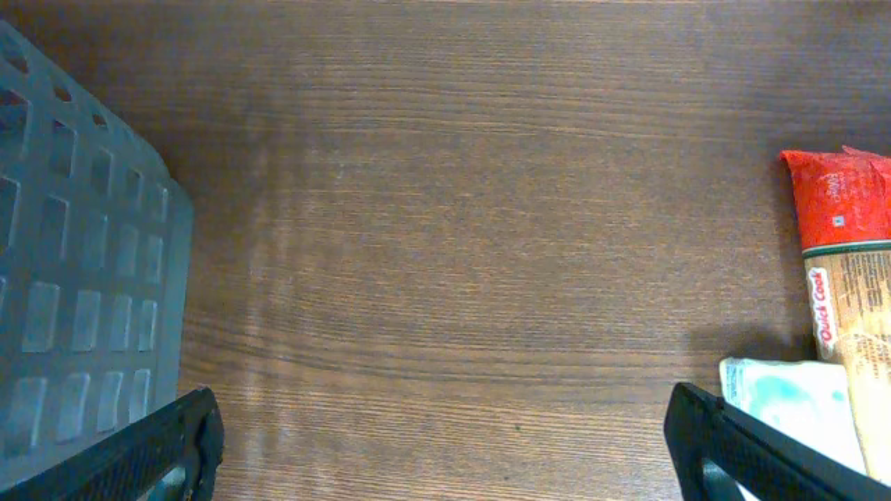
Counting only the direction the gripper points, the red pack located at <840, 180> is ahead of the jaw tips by 18.0 cm.
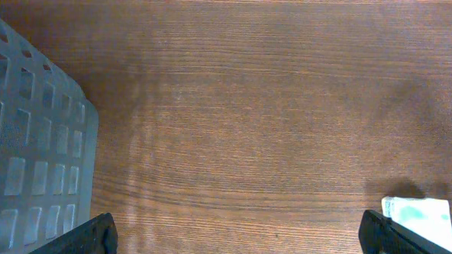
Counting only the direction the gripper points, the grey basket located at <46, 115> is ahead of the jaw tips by 13.1 cm.
